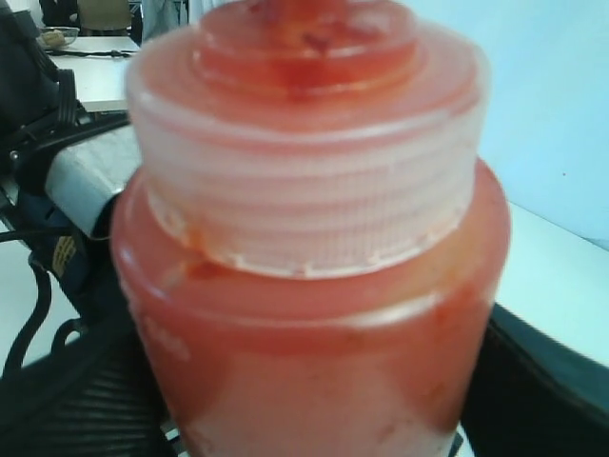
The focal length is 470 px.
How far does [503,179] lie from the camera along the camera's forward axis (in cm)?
63.1

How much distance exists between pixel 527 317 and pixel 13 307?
0.454 m

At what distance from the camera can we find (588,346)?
1.280 ft

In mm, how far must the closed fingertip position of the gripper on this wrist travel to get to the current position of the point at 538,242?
499

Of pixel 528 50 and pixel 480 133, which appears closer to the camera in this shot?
pixel 528 50

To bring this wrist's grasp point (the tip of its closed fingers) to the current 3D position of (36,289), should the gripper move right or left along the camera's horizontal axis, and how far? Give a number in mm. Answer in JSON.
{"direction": "left", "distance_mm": 250}

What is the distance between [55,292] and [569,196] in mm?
556

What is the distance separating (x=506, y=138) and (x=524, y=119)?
0.037 metres

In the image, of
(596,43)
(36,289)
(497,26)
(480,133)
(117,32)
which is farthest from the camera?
(117,32)

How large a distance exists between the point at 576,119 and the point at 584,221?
0.116m

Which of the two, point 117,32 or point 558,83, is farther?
point 117,32

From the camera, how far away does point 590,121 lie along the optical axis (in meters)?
0.506

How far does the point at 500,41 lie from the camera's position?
1.910 feet

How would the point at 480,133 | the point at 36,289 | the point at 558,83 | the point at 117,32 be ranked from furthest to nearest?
the point at 117,32
the point at 480,133
the point at 558,83
the point at 36,289

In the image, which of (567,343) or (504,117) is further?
(504,117)

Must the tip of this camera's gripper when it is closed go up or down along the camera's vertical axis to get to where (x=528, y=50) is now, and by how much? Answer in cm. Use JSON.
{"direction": "up", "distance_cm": 21.8}

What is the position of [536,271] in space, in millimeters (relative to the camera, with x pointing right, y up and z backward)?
(239, -64, -488)

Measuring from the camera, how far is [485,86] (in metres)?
0.618

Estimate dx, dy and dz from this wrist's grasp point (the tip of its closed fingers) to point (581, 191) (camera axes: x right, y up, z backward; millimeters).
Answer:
(312, 53, -415)

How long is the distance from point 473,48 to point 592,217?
260mm

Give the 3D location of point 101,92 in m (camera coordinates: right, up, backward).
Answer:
(-0.486, 0.279, -1.133)

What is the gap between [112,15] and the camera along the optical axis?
2.436 metres

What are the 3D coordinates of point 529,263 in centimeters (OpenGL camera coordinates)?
(24.0, -5.7, -50.3)

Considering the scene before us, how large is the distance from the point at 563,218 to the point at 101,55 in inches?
58.22

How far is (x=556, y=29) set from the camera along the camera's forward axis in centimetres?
51.4

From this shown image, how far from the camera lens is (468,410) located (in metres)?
0.096

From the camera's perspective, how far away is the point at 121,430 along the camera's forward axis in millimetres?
84
